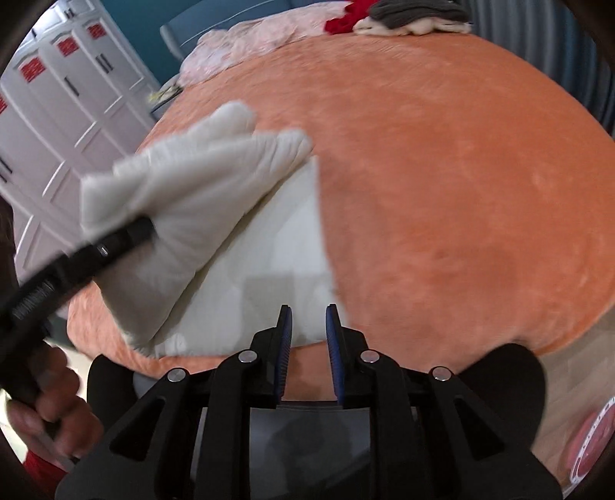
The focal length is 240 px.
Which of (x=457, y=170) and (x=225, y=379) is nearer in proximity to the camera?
(x=225, y=379)

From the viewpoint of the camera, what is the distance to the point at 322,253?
0.791 feet

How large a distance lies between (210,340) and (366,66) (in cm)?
68.4

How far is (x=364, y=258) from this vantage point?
9.02 inches

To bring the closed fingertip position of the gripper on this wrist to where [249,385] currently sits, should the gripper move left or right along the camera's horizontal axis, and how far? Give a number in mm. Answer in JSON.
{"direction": "left", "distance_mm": 20}

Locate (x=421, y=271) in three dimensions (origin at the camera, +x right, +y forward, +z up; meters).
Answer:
(0.105, 0.198, -0.020)

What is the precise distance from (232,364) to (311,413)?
15.5 centimetres

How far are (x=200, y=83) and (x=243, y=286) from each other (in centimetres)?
143.3

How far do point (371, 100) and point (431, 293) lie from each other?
37.1 centimetres

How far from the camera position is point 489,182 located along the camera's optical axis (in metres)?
0.21

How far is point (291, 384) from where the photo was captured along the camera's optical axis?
19.3 centimetres

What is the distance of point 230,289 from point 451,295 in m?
0.21

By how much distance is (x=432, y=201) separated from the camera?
230 millimetres

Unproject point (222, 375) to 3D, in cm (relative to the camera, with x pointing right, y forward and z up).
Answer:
(-2.7, 6.5, -4.0)

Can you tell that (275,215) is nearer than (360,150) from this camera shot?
Yes

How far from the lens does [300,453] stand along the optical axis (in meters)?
0.16

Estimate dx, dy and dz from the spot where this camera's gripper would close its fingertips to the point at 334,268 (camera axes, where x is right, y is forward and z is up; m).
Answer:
(0.026, 0.106, 0.018)

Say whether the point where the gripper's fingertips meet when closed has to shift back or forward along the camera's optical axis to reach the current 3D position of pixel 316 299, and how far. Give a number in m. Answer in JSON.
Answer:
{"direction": "forward", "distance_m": 0.086}

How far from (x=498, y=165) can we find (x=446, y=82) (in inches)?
11.50

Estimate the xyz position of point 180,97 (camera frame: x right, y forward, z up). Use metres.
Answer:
(-0.756, 1.048, 0.912)

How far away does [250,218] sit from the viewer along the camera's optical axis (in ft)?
0.86

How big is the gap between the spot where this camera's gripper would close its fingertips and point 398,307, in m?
0.10

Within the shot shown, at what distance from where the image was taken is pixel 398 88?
37.4 cm

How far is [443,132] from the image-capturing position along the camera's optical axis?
276mm

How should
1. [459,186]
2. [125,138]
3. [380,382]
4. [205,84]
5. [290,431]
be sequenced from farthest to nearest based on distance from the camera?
[125,138]
[205,84]
[459,186]
[290,431]
[380,382]

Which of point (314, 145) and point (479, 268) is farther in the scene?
point (314, 145)

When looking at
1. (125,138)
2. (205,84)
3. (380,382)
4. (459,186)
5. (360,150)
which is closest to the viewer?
(380,382)
